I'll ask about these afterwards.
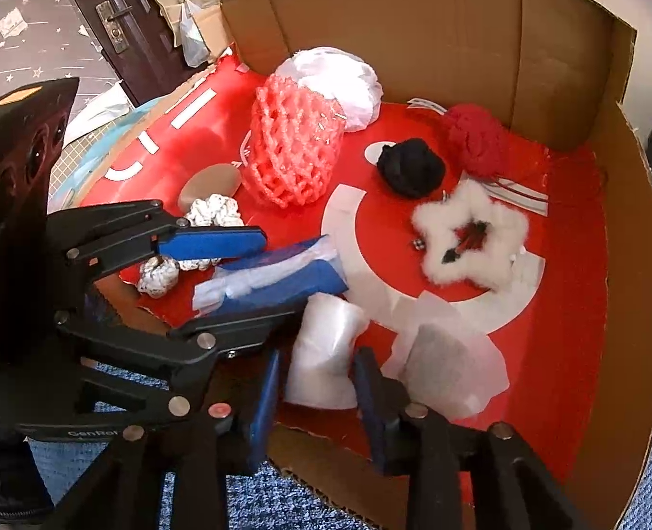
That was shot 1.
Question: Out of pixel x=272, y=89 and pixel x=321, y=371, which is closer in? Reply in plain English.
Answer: Pixel x=321, y=371 is closer to the camera.

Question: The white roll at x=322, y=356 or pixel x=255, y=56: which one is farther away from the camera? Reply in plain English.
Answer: It's pixel x=255, y=56.

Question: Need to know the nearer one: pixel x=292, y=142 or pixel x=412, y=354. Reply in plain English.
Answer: The nearer one is pixel x=412, y=354.

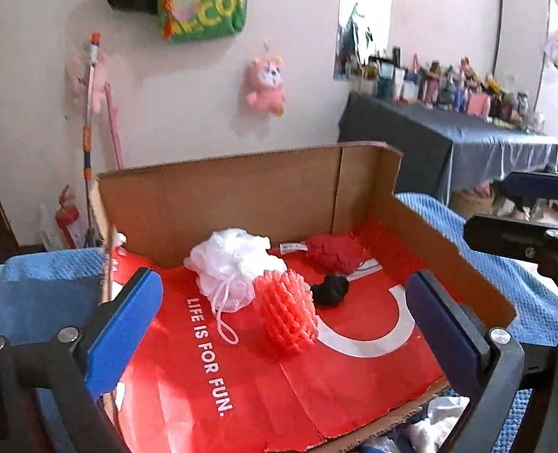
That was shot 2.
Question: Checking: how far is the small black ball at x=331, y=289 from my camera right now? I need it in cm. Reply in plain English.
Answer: About 31.1 cm from the camera.

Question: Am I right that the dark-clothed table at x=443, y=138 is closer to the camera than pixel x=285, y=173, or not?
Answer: No

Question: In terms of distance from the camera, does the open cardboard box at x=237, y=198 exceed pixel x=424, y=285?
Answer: Yes

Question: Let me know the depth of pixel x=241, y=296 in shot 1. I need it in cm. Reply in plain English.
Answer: It's roughly 13.8 cm from the lens.

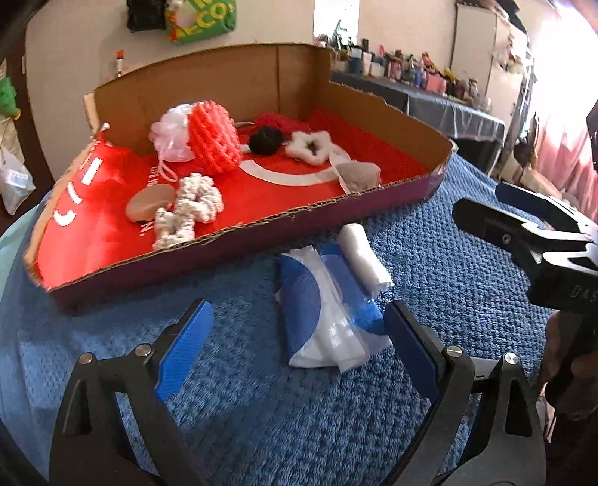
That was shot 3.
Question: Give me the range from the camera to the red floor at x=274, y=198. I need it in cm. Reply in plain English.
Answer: I'd estimate 20.2 cm.

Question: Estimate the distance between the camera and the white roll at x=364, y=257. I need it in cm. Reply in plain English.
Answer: 13.0 cm or so.

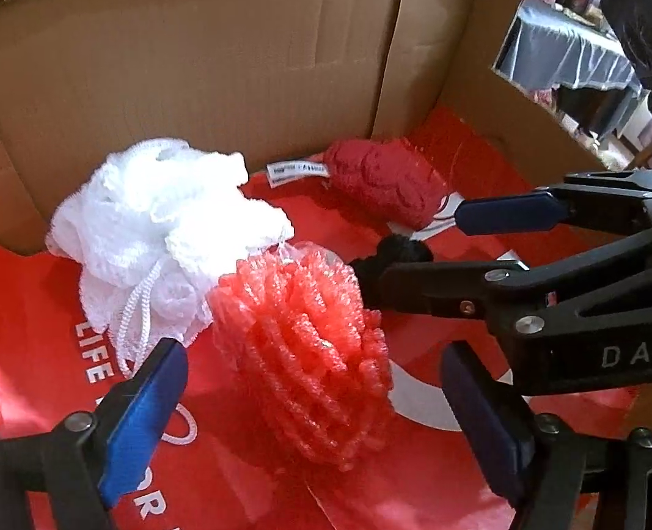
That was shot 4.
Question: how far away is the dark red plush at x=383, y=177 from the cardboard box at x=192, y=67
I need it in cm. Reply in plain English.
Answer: Roughly 11.4 cm.

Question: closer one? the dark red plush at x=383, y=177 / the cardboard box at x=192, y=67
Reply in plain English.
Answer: The cardboard box, it seems.

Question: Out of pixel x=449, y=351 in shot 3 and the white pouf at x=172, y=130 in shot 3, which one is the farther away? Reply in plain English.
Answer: That's the white pouf at x=172, y=130 in shot 3.

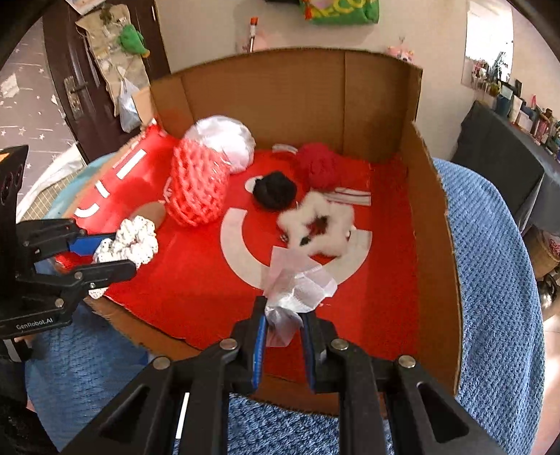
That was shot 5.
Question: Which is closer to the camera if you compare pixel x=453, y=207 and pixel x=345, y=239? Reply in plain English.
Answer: pixel x=345, y=239

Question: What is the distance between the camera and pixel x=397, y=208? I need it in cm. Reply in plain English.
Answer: It's roughly 18.1 cm from the lens.

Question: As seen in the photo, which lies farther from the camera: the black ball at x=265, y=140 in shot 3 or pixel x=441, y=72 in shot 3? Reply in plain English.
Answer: My answer is pixel x=441, y=72 in shot 3.

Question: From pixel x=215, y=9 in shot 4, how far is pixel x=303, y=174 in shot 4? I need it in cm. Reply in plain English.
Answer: ~10.2 cm

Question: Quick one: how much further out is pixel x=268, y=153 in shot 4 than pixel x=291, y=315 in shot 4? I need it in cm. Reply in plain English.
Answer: by 11.9 cm

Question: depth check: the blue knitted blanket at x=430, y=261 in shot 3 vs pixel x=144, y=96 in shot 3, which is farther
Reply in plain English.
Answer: Pixel x=144, y=96 in shot 3 sits farther back.

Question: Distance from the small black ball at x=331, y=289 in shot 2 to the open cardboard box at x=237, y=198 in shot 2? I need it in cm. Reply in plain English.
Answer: About 14.5 cm, straight-line.

